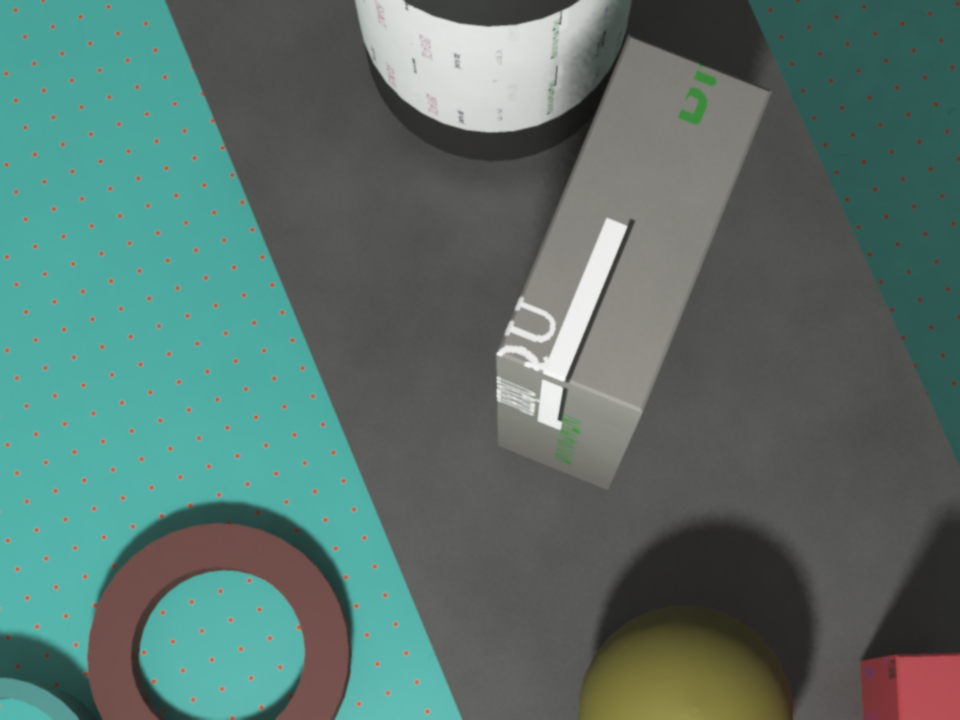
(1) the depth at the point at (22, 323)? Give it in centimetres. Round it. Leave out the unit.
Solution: 108
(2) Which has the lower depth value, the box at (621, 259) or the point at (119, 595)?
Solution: box at (621, 259)
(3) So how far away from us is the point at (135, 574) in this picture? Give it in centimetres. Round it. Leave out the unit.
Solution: 103
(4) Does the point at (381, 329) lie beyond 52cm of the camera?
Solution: yes
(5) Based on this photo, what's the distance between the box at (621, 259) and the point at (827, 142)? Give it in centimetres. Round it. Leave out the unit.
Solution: 52
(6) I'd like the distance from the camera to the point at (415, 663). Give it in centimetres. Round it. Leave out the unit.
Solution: 105
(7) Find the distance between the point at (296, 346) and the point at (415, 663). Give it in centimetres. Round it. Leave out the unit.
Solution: 15
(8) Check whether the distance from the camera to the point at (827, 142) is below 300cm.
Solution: yes
